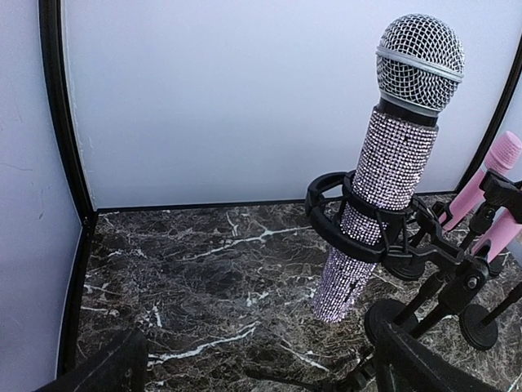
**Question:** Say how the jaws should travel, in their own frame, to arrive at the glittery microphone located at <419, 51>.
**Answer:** Right by 7.6 centimeters; up by 10.8 centimeters; forward by 6.1 centimeters

